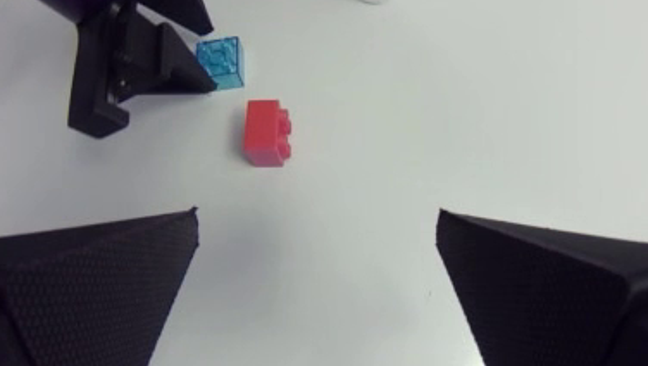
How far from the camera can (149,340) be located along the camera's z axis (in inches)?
2.91

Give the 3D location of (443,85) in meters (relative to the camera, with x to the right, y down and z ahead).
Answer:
(0.084, -0.066, 0.259)

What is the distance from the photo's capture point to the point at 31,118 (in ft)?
0.877

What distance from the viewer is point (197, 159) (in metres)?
0.251

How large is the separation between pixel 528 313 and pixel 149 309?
75 millimetres

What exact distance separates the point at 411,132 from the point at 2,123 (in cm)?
35.2

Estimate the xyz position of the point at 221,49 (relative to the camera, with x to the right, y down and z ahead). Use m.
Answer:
(-0.071, -0.091, 0.253)

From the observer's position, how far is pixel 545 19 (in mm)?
273

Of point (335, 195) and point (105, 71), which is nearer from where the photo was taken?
point (105, 71)

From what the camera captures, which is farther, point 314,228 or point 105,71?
point 314,228

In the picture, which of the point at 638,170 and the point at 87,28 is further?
the point at 638,170

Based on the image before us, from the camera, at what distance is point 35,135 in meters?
0.262

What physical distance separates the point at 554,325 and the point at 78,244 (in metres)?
0.081

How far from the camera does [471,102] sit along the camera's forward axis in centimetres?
25.4

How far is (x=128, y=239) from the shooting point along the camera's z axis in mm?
68

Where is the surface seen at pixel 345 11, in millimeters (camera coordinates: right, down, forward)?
(17, -131, 280)

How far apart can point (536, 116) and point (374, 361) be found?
197 millimetres

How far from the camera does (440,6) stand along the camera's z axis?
0.916 feet

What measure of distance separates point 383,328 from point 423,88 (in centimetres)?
15.9

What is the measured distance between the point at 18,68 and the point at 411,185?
370 mm

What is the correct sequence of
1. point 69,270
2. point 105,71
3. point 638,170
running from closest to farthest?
point 69,270
point 105,71
point 638,170

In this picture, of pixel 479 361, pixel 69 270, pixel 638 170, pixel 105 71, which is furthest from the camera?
pixel 638 170

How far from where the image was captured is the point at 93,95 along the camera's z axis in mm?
136
